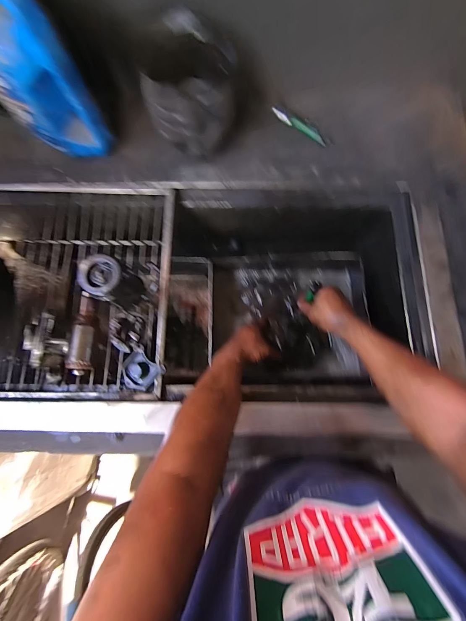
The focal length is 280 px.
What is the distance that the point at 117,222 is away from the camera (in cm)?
58.8

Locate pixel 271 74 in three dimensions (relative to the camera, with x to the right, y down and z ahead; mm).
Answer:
(77, -471, 565)

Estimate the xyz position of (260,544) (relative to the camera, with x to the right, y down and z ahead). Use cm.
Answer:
(2.6, 22.0, 26.6)

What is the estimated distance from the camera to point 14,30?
1.223 ft

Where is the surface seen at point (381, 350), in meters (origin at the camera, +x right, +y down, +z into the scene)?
(0.235, 0.063, 0.448)

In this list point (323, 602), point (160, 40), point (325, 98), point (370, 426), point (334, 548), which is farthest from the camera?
point (325, 98)

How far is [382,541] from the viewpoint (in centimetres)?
25.6

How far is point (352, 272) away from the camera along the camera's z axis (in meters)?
0.700

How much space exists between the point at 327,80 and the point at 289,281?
42.1 centimetres

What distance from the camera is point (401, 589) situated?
20.0cm

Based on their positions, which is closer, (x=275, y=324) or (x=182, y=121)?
(x=182, y=121)

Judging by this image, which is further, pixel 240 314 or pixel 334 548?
pixel 240 314

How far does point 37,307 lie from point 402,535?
63.5 cm

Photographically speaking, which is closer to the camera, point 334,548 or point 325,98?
point 334,548

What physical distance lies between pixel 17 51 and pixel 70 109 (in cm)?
10.0

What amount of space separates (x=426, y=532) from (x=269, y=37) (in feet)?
2.476

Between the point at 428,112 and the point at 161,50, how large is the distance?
1.776ft

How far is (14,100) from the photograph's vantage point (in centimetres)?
49.1

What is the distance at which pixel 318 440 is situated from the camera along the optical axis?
1.548ft

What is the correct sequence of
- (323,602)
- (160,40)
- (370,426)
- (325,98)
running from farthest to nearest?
(325,98), (160,40), (370,426), (323,602)

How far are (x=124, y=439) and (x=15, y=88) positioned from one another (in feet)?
1.999

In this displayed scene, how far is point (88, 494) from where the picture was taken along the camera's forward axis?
1.235 meters

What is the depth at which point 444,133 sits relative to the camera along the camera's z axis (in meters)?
0.581
